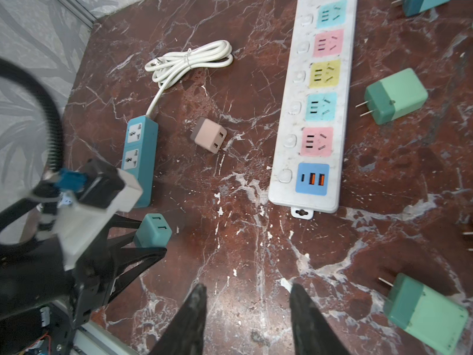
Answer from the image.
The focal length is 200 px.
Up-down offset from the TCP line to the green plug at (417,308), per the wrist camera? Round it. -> Down by 8cm
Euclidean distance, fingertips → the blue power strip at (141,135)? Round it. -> Roughly 36cm
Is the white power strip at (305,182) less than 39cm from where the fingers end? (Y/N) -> Y
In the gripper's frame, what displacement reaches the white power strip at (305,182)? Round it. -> Right by 7cm, down by 2cm, forward by 14cm
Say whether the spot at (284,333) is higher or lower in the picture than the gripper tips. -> Lower
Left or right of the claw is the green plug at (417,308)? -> Right
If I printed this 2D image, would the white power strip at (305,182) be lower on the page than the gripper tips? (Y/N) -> N
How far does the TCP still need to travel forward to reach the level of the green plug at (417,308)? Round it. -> Roughly 4cm
